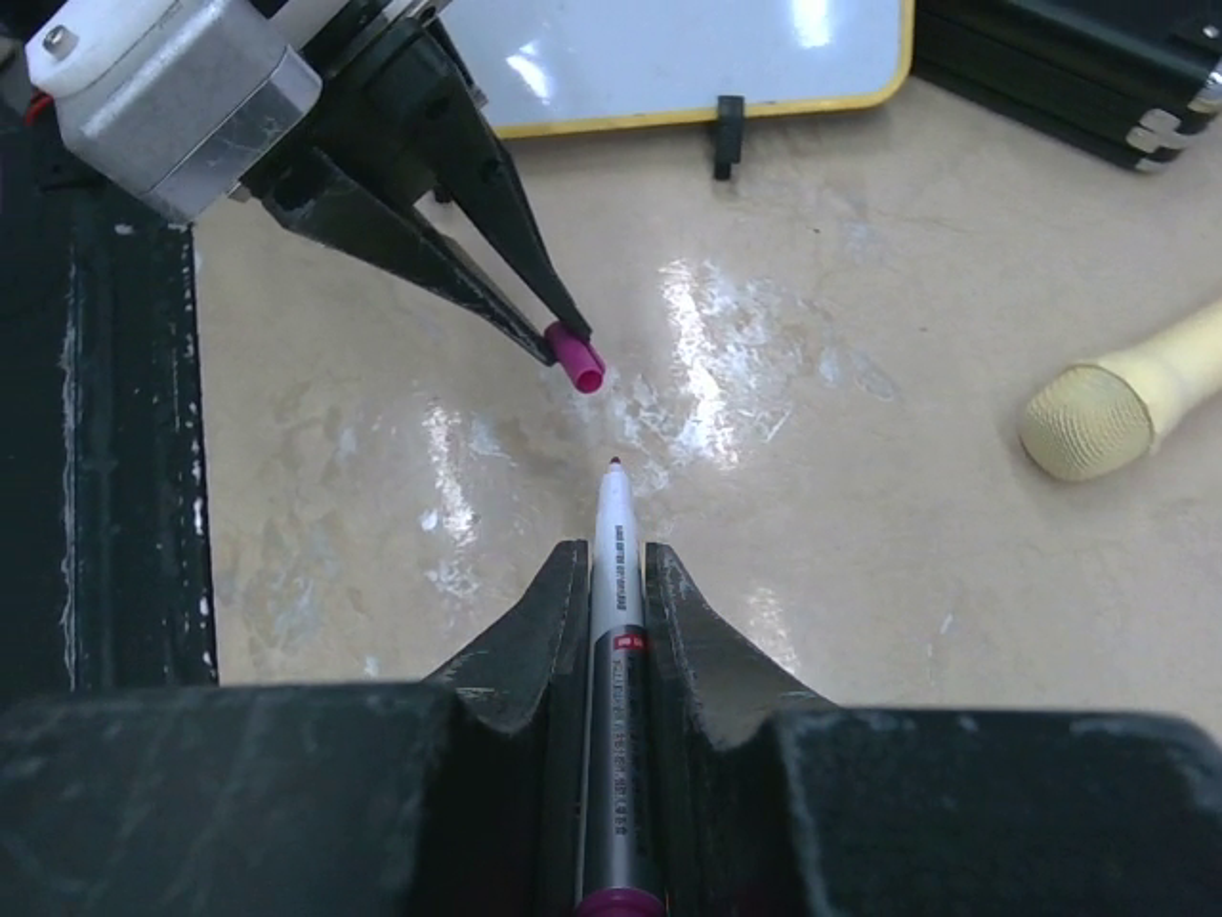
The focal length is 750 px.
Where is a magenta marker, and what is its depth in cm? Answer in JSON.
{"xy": [579, 358], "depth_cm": 27.0}
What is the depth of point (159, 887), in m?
0.03
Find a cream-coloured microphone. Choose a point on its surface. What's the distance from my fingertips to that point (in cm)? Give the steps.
Where the fingertips would meet: at (619, 560), depth ≈ 14.9 cm
Cream-coloured microphone: at (1110, 409), depth ≈ 29.8 cm
Ahead = object depth − fingertip depth = 29.8 − 14.9 = 14.9 cm
Right of the fingertips ≈ 19.6 cm
Down from the fingertips ≈ -4.2 cm
Distance = √(ahead² + right² + down²) = √(14.9² + 19.6² + (-4.2)²) = 25.0 cm
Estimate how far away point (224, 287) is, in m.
0.40
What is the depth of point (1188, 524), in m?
0.33
